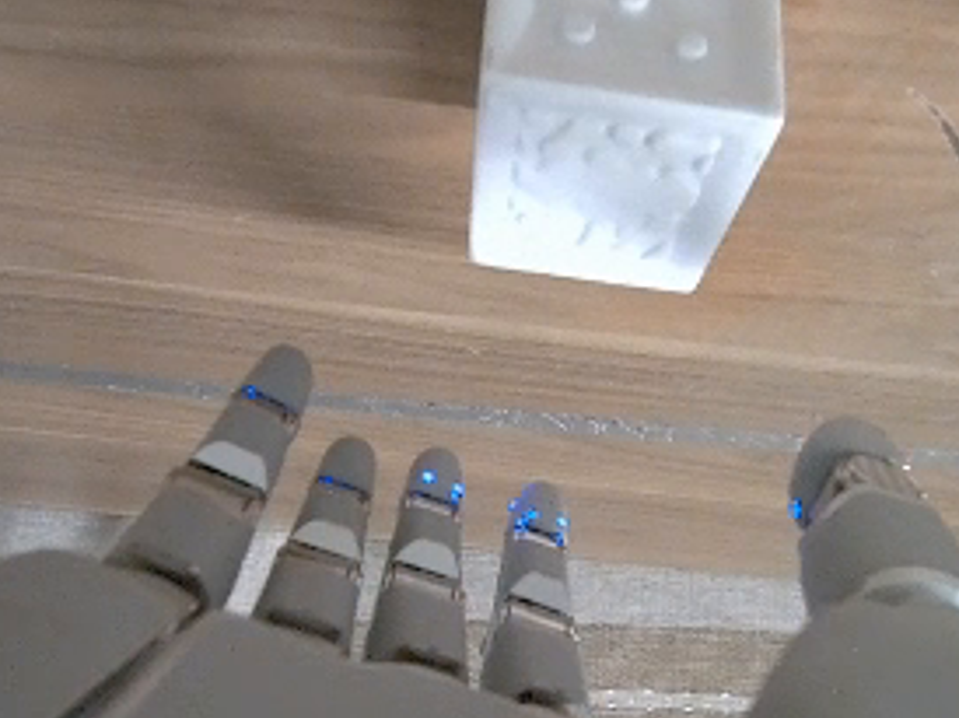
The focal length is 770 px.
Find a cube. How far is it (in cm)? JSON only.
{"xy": [624, 64], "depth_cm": 13.1}
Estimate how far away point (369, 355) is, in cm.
33.4
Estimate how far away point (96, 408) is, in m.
0.403
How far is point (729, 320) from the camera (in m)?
0.289
